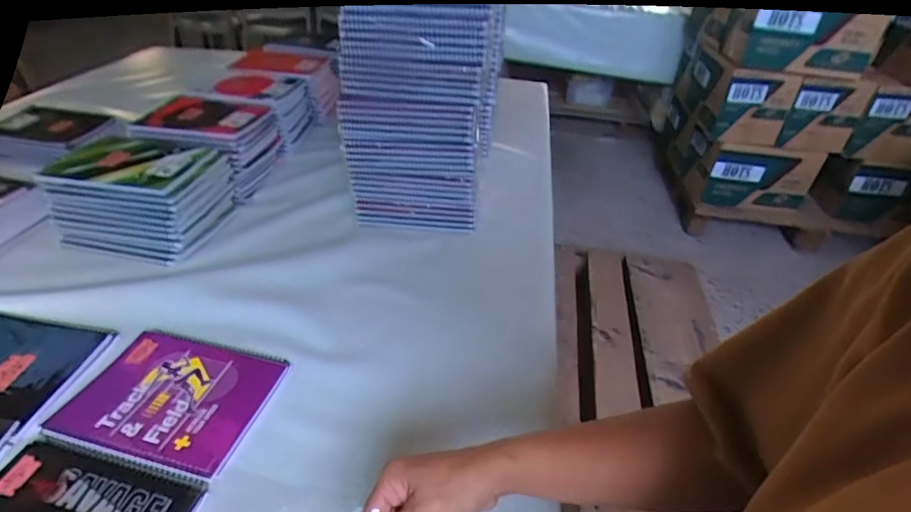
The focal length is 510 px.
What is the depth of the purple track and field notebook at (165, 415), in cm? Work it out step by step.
Endpoints: (41, 426), (289, 365)
Real span ≈ 28.1 cm
Span in the image = sqrt((289 - 41)^2 + (426 - 365)^2) = 255 px
Depth = focal length * real span / span in the image = 510 * 28.1 / 255 = 56.2 cm
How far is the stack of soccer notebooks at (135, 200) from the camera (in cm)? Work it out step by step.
Endpoints: (35, 178), (234, 207)
Real span ≈ 31.3 cm
Span in the image = sqrt((234 - 35)^2 + (207 - 178)^2) = 201 px
Depth = focal length * real span / span in the image = 510 * 31.3 / 201 = 79.4 cm
